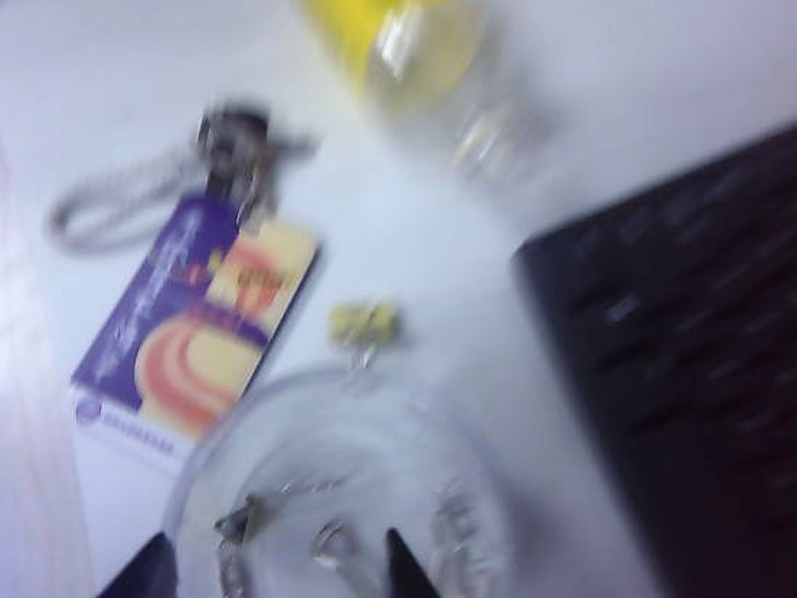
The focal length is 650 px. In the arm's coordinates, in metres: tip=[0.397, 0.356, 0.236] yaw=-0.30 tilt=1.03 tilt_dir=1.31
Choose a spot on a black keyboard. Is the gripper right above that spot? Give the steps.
Black keyboard: at (663, 293)
Going straight down, the gripper lands at: (348, 593)
Gap right in the image ≈ 0.115 m
Gap up in the image ≈ 0.099 m
Image right, in the arm's axes = (cos(yaw), sin(yaw)) = (cos(-0.30), sin(-0.30)) = (0.955, -0.296)
Image up, in the arm's axes = (-sin(yaw), cos(yaw)) = (0.296, 0.955)
Move = gap right · image right + gap up · image up = 0.115 · (0.955, -0.296) + 0.099 · (0.296, 0.955) = (0.139, 0.061) m
Target = tip + move = (0.397, 0.356) + (0.139, 0.061) = (0.536, 0.417) m
Length of the move = √(0.139² + 0.061²) = 0.152 m
Lined up (within 0.02 m)? 0.152 ≥ 0.02, so no
